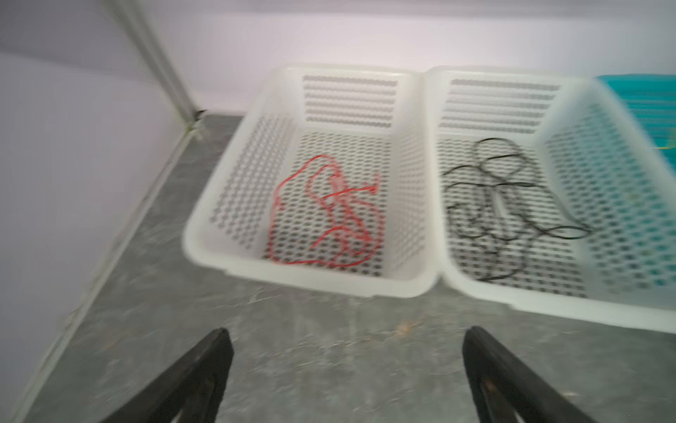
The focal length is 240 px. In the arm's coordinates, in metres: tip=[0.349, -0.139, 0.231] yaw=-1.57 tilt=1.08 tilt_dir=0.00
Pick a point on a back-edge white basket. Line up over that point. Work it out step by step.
Back-edge white basket: pixel (343, 112)
Spot straight below the gripper: (340, 374)
Gap right in the image ≈ 0.008 m
Gap up in the image ≈ 0.384 m
Image right, in the arm's axes = (cos(yaw), sin(yaw)) = (cos(-1.57), sin(-1.57)) = (0.001, -1.000)
Image up, in the arm's axes = (-sin(yaw), cos(yaw)) = (1.000, 0.001)
Move = gap right × image right + gap up × image up = 0.008 × (0.001, -1.000) + 0.384 × (1.000, 0.001) = (0.384, -0.008) m
Goal = tip + move = (0.349, -0.139) + (0.384, -0.008) = (0.733, -0.147) m
Distance to move = √(0.384² + (-0.008)²) = 0.384 m
Lined up already (within 0.02 m)? 0.384 ≥ 0.02, so no
